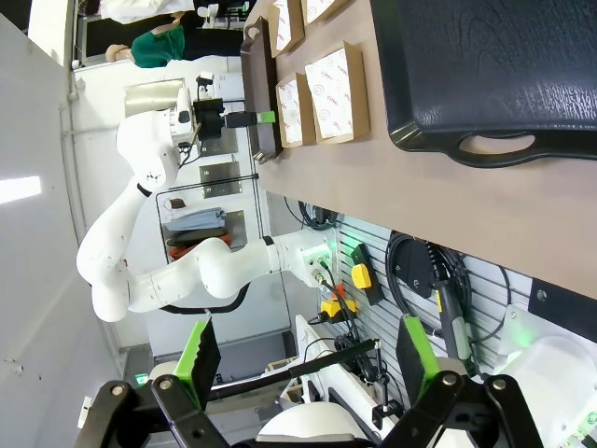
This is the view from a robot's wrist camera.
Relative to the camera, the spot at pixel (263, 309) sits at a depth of 15.6 feet.
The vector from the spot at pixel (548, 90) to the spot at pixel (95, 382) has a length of 14.2 feet.
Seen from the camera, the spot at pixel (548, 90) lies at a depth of 0.6 feet.
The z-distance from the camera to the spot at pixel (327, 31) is 1.6 feet.
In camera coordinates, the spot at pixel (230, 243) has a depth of 14.9 feet.
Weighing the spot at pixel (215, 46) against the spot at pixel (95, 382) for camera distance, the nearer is the spot at pixel (215, 46).
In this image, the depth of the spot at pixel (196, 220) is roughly 13.9 feet.
